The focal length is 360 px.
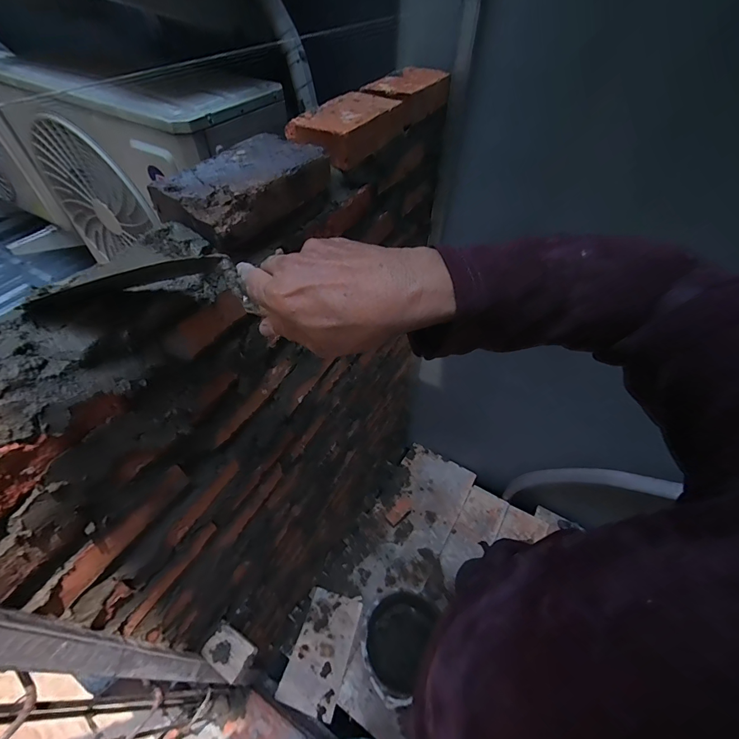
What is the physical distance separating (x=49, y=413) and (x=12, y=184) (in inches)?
58.72

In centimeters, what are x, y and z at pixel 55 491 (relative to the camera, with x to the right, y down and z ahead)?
(-25.0, 9.7, 29.1)

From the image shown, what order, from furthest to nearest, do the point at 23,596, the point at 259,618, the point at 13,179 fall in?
the point at 13,179, the point at 259,618, the point at 23,596

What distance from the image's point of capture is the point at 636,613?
0.197 m

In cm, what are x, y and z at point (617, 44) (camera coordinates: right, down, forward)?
(23.5, -30.7, 34.5)

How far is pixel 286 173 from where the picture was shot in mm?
392

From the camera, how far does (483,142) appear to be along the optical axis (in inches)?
24.95

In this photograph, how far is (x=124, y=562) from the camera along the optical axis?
404mm

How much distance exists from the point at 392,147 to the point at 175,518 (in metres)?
0.620

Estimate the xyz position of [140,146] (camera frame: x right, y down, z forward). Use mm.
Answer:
(-411, -400, 656)

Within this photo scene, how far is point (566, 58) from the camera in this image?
1.402 ft

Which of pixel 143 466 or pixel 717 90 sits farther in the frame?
pixel 143 466

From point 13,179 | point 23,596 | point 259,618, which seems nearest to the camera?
point 23,596

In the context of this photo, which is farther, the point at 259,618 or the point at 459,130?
the point at 259,618

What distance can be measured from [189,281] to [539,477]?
136.5 cm

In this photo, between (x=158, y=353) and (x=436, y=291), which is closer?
(x=436, y=291)

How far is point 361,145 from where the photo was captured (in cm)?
48.8

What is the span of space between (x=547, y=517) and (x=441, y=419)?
1.790ft

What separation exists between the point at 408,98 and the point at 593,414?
0.923 m

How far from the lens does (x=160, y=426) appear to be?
361mm

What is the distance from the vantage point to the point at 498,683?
26.0 cm

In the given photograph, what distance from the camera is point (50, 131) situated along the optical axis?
761 mm

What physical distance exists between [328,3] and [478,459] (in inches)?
56.58
